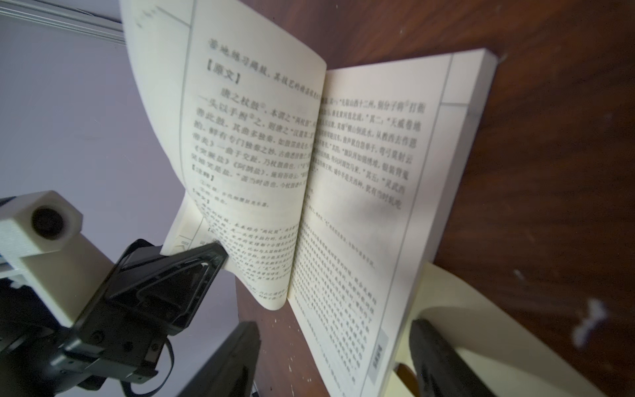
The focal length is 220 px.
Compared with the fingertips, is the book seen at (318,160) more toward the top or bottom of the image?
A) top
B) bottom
A)

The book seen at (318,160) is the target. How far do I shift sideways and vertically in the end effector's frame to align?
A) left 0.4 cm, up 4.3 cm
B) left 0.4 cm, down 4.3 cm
A)

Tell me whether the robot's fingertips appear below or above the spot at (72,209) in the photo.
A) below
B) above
A)

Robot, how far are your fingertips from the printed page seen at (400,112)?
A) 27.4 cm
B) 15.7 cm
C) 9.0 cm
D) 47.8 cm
C)

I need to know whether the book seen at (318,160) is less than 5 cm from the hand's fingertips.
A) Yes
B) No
B)

